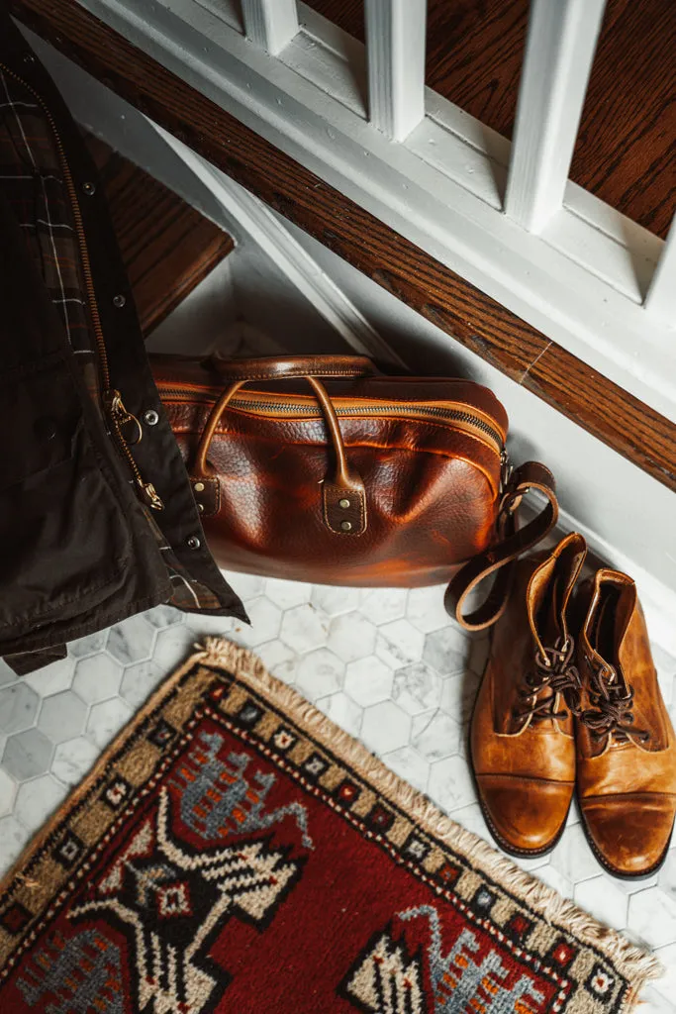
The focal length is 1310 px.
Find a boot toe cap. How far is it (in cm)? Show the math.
Location: (524, 811)
Endpoints: (479, 792), (562, 827)
Apparent size = sqrt((562 - 479)^2 + (827 - 792)^2) = 90 px
Physical size ≈ 8.3 cm
Distance = focal length * physical size / apparent size = 1310 * 8.3 / 90 = 120.8 cm
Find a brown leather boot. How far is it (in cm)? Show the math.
Location: (529, 707)
Endpoints: (516, 853), (567, 537)
Apparent size = sqrt((567 - 516)^2 + (853 - 537)^2) = 320 px
Physical size ≈ 29.6 cm
Distance = focal length * physical size / apparent size = 1310 * 29.6 / 320 = 121.2 cm
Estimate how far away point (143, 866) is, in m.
1.250
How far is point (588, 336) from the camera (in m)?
0.970
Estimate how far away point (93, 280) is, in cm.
106.4
